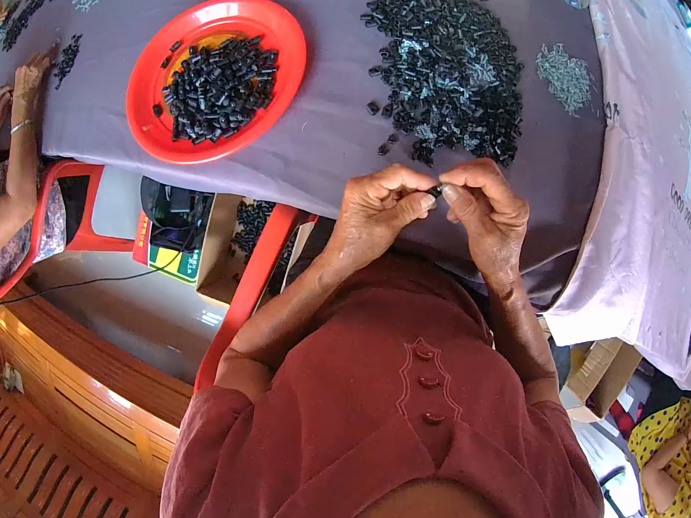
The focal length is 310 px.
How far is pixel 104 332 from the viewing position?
0.909m

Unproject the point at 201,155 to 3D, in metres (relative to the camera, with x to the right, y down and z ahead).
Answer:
(-0.177, -0.134, 0.341)

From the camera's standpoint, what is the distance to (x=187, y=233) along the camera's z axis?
78.5cm

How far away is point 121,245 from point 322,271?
86.3 cm

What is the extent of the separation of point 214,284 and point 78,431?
79.8 cm

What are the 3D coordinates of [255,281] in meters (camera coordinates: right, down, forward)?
(-0.121, 0.030, 0.400)

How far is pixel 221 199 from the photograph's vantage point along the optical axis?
0.797 m

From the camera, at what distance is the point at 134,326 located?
0.969 metres

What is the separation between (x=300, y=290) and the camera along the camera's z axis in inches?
11.80

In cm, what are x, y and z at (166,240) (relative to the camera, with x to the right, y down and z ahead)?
(-52.0, -6.3, 79.1)

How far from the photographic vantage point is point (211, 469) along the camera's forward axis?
148 mm

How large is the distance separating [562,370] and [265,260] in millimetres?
929

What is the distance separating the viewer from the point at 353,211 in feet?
0.841

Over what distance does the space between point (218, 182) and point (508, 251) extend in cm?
34.2

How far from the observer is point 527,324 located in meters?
0.295

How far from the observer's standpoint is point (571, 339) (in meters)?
0.555
